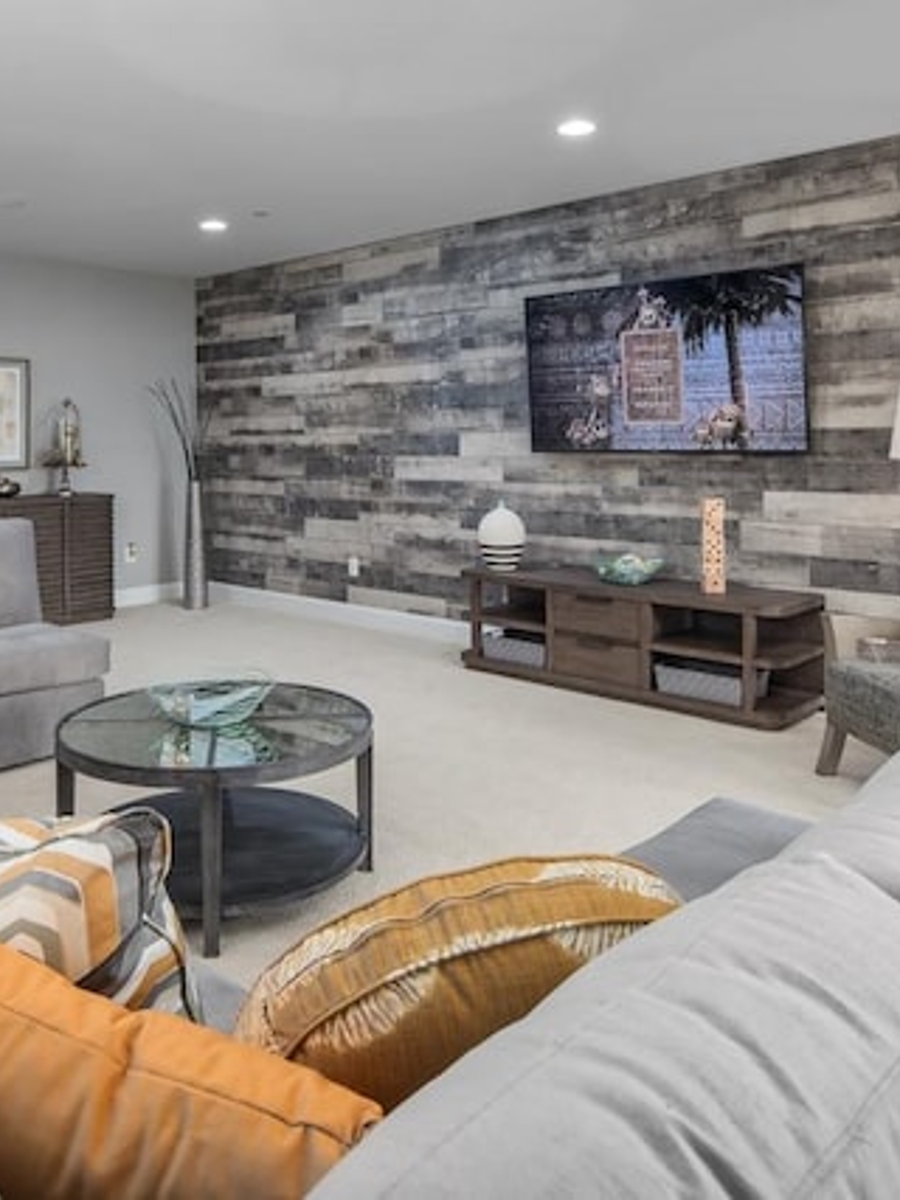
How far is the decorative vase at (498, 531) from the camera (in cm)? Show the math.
Edge pixels: (501, 501), (501, 569)
Actual size ≈ 36.9 cm
Size in pixels = 569 - 501 = 68 px
Focal length ≈ 1100 px
Depth = focal length × actual size / size in pixels = 1100 × 36.9 / 68 = 596.9 cm
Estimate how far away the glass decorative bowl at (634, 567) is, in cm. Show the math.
Edge pixels: (597, 566), (660, 571)
Actual size ≈ 30.4 cm
Size in pixels = √((660 - 597)² + (571 - 566)²) = 63 px
Depth = focal length × actual size / size in pixels = 1100 × 30.4 / 63 = 530.8 cm
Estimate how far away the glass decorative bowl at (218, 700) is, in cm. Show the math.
Edge pixels: (149, 695), (273, 686)
Actual size ≈ 33.5 cm
Size in pixels = √((273 - 149)² + (695 - 686)²) = 124 px
Depth = focal length × actual size / size in pixels = 1100 × 33.5 / 124 = 297.2 cm
